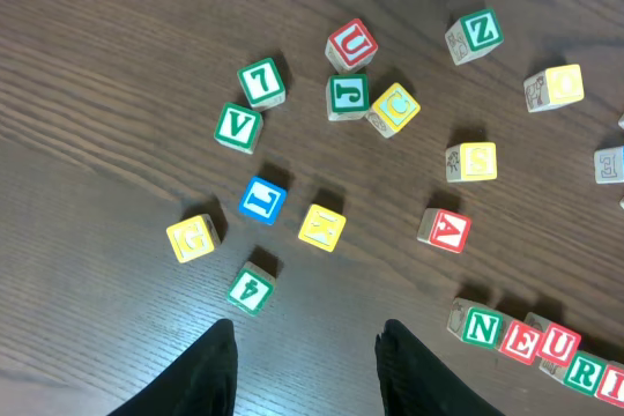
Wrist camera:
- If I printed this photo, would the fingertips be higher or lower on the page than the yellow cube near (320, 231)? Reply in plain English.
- The fingertips are lower in the photo.
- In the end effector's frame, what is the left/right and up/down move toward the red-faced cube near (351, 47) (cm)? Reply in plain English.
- 3.8 cm to the right and 5.6 cm up to line up with the red-faced cube near (351, 47).
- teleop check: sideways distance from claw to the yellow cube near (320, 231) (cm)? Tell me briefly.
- Something like 1.3 cm to the right.
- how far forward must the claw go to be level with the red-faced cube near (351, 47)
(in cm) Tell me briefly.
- 25.3 cm along the approach axis.
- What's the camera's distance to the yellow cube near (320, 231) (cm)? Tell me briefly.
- 29.9 cm or so.
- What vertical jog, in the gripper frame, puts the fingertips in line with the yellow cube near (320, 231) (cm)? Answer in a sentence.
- In the tool frame, the vertical correction needed to align with the yellow cube near (320, 231) is 7.6 cm down.
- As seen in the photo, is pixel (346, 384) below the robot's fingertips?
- Yes.
